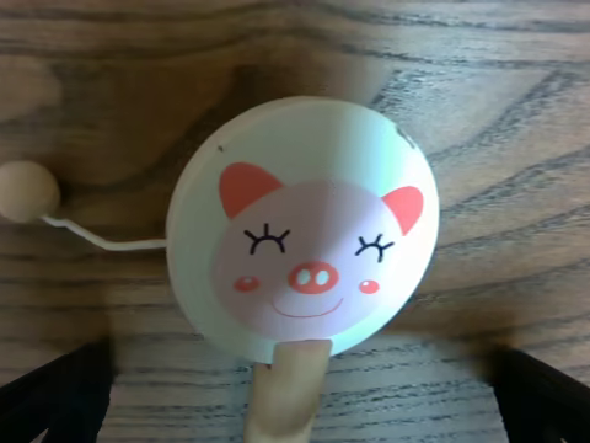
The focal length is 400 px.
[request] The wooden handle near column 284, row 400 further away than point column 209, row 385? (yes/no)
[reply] no
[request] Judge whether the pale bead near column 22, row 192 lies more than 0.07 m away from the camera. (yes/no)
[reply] yes
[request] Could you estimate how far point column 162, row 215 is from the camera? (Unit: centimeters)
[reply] 8.9 cm or so.
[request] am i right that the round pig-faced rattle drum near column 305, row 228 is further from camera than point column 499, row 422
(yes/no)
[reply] no
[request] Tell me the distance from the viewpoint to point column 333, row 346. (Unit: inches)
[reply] About 3.2 in from the camera.
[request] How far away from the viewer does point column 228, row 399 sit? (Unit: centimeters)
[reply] I'd estimate 10.2 cm.
